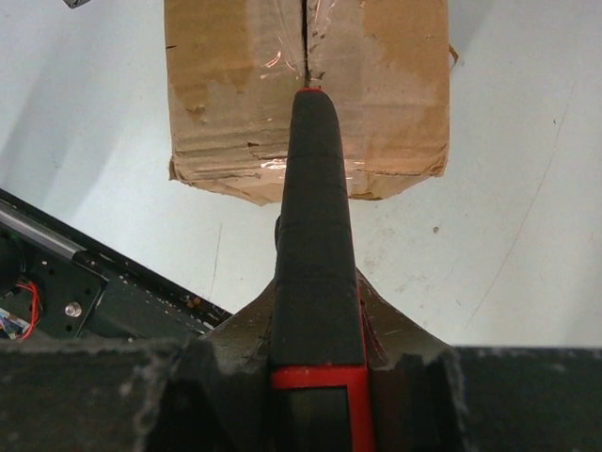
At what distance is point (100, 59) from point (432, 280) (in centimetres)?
39.0

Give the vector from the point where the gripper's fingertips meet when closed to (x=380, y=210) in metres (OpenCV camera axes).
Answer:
(0.070, -0.033, 0.242)

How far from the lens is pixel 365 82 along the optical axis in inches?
7.10

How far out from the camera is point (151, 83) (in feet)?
1.317

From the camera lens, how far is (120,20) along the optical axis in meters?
0.402

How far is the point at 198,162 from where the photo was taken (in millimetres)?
189

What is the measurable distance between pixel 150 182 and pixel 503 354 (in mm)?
408

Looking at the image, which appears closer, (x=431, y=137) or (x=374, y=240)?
(x=431, y=137)

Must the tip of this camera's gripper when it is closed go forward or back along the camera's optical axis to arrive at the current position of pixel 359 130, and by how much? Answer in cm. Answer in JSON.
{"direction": "forward", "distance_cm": 3.2}

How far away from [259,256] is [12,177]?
25.7cm

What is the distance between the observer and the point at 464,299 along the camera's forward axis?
388 millimetres

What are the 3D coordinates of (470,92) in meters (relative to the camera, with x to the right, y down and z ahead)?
(0.166, -0.130, 0.385)

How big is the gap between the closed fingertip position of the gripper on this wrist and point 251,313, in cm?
5.2

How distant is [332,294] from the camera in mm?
88

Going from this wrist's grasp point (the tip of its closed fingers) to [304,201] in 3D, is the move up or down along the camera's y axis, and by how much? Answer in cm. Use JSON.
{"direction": "up", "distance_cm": 2.5}

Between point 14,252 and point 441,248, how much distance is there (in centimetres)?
40.4

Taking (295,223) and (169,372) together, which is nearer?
(169,372)

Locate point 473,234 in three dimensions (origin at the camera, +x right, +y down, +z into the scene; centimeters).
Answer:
(16.9, 0.8, 38.7)

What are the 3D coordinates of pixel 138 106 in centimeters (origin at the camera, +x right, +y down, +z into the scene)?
(-15.8, -11.6, 40.3)

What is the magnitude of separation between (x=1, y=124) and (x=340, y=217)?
0.443 meters

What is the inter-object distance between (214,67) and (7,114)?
1.109ft

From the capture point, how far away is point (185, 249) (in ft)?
1.321

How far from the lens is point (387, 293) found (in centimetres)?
39.2

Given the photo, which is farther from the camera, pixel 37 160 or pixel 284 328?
pixel 37 160

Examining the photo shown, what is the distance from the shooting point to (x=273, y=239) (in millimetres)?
397

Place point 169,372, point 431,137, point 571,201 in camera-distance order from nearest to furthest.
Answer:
point 169,372
point 431,137
point 571,201

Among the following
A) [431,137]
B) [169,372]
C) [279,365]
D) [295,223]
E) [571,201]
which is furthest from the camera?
[571,201]
